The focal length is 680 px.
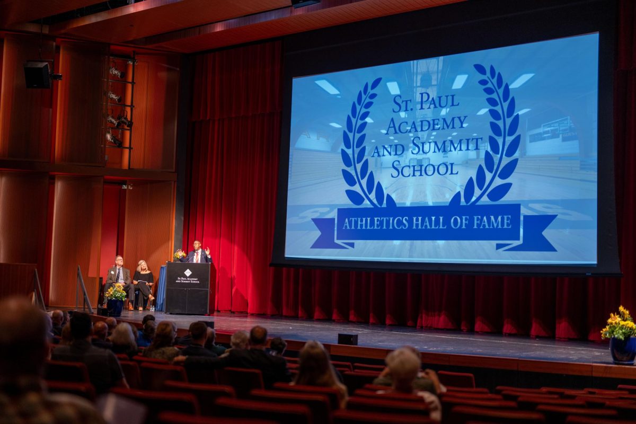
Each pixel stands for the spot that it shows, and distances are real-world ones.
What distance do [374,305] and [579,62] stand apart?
4685 mm

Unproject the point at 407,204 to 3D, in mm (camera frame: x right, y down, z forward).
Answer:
(1223, -105, 9266)

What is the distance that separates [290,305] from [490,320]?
139 inches

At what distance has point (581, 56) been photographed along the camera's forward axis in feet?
26.4

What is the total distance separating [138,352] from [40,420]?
11.5 feet

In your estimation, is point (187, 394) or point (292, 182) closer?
point (187, 394)

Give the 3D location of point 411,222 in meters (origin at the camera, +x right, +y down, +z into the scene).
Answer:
(1.26, 0.14, 9.20)

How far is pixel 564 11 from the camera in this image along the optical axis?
818 cm

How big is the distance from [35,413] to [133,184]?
1258 cm

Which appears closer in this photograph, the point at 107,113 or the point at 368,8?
the point at 368,8

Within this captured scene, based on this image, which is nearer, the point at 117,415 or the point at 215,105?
the point at 117,415

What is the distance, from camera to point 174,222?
1292 cm

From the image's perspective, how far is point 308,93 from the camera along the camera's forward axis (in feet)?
34.9

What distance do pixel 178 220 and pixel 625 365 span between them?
897cm

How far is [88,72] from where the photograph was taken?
12.6 meters

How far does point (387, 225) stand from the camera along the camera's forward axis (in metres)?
9.39

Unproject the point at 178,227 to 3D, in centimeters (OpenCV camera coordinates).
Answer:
(-266, 30, 1299)

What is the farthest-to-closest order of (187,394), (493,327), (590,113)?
(493,327) > (590,113) > (187,394)

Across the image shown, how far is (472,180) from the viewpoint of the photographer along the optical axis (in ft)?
28.7

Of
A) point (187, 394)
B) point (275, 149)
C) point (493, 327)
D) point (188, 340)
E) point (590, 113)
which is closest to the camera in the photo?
point (187, 394)

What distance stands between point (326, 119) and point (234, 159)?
2.80 metres

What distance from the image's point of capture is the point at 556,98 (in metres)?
8.23

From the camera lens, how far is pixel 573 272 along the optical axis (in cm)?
780
